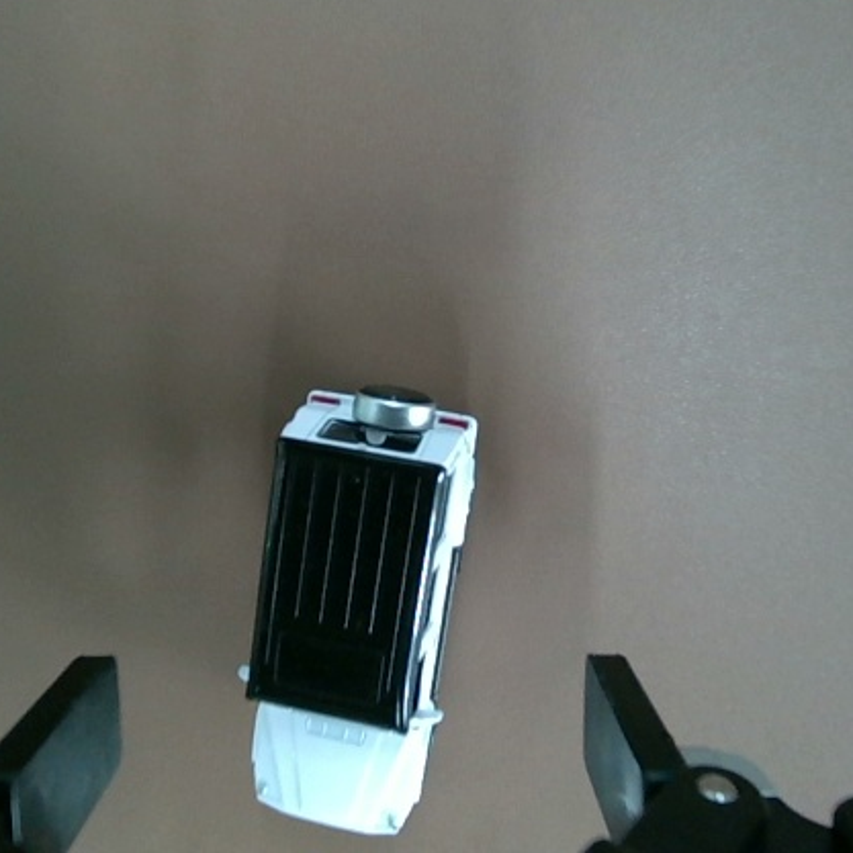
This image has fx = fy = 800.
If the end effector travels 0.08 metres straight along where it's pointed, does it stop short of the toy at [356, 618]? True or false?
false
